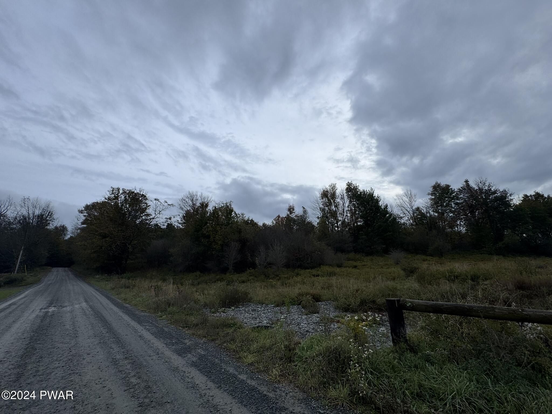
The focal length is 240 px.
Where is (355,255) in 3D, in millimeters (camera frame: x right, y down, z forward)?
(11563, 7063, 35156)

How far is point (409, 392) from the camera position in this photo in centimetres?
316

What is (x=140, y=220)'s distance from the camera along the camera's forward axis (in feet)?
111

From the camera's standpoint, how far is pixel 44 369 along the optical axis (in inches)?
170

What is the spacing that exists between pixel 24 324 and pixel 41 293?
1162 centimetres

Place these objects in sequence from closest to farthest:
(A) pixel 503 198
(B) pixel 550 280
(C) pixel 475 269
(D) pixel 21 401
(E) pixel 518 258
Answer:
1. (D) pixel 21 401
2. (B) pixel 550 280
3. (C) pixel 475 269
4. (E) pixel 518 258
5. (A) pixel 503 198

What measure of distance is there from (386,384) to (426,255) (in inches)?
1509

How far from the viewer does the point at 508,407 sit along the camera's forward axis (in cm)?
266

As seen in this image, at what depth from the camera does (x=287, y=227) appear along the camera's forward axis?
40.0 m

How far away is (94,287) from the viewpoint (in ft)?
68.4

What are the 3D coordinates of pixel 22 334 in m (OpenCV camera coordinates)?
(-6.87, 3.45, 6.56)

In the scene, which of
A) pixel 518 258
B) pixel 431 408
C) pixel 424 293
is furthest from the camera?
pixel 518 258

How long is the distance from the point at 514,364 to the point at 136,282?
24.0 m

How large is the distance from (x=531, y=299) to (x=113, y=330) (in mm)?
12960

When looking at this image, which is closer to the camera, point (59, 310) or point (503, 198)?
point (59, 310)

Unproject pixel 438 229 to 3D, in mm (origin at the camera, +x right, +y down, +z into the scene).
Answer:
(27938, 3866, 41594)

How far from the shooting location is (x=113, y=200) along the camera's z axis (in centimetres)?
3212

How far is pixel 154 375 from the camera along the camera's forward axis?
4.01 metres

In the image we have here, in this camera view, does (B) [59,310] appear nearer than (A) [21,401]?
No

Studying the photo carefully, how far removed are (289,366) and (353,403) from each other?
1.30 metres

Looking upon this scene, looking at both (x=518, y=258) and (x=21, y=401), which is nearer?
(x=21, y=401)

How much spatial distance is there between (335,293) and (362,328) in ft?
23.1

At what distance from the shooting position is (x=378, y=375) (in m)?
3.50
